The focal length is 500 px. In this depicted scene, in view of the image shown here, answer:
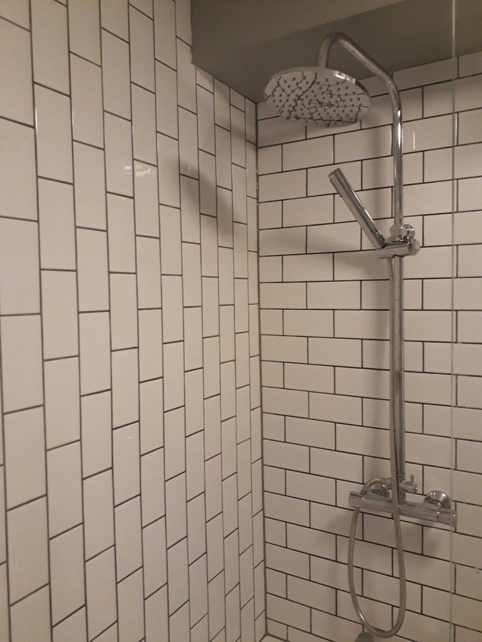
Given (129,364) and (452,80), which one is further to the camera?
(129,364)

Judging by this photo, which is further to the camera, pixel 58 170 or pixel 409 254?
pixel 409 254

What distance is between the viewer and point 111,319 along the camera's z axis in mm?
979

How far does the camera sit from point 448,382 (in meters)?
1.25

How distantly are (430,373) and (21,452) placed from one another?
0.95 metres

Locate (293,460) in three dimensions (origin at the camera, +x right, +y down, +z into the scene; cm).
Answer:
(15, 41, 148)

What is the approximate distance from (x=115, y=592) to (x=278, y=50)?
4.02 feet

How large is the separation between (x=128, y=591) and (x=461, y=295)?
0.87 meters

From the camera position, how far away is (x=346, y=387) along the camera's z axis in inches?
54.6

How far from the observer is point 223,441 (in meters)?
1.34

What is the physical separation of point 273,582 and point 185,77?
56.6 inches

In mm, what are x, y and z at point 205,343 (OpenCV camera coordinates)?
(-90, 56, 1264)

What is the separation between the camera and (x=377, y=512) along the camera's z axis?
135cm

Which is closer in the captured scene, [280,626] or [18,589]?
[18,589]

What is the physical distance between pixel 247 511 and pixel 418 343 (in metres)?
0.68

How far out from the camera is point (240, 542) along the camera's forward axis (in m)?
1.42

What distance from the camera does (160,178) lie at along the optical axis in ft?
3.62

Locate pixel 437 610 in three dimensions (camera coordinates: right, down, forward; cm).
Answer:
(50, 74, 129)

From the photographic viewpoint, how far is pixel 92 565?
939 millimetres

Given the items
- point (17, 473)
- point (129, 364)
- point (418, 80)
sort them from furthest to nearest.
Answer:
point (418, 80) > point (129, 364) > point (17, 473)

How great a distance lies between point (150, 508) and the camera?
1.08 m

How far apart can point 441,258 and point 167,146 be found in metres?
0.71

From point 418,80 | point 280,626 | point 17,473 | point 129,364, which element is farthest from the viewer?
point 280,626
